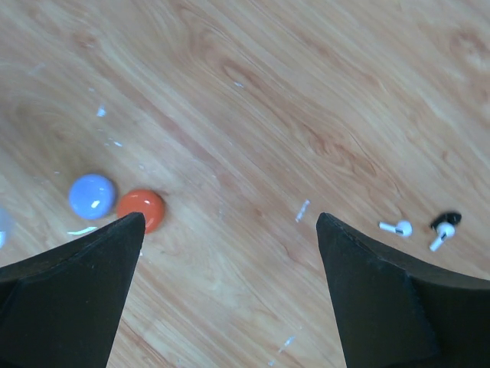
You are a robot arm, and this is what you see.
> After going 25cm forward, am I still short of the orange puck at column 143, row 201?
no
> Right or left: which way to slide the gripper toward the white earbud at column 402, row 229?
right
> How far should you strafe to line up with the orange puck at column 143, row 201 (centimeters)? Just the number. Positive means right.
-9.8
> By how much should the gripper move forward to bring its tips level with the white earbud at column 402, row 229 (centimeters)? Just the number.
8.4
